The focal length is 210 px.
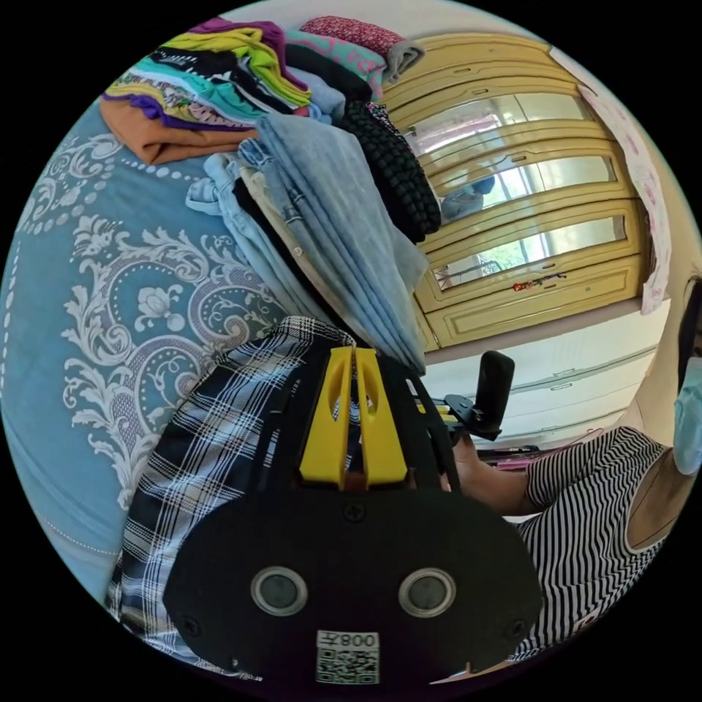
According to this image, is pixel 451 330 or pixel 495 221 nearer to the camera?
pixel 495 221

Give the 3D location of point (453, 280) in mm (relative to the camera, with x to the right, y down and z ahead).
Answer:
(735, -567, 1369)

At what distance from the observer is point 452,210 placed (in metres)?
1.056

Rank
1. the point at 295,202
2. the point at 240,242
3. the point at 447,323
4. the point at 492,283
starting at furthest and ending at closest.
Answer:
the point at 447,323 > the point at 492,283 > the point at 240,242 > the point at 295,202

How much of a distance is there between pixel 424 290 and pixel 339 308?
4.482 feet

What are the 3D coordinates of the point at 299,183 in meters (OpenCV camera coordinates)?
(-0.064, -0.203, 0.186)

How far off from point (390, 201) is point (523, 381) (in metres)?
2.147

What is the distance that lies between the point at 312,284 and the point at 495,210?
1.384m

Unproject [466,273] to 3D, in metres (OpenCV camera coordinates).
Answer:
(0.815, -0.607, 1.297)

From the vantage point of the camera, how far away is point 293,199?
20.1 centimetres

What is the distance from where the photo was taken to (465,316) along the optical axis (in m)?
1.506

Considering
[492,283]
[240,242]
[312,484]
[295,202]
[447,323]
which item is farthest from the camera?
[447,323]

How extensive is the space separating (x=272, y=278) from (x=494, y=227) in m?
1.441

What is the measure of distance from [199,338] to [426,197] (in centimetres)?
65.1

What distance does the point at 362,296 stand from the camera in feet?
0.927

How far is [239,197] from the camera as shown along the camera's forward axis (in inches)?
8.93

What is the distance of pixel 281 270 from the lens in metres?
0.312

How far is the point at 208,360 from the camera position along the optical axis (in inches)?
9.16

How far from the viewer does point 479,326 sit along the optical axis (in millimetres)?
1512

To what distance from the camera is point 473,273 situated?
1.276 metres

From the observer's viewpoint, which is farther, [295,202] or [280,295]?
[280,295]

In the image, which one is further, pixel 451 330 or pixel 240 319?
pixel 451 330

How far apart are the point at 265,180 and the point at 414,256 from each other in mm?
418
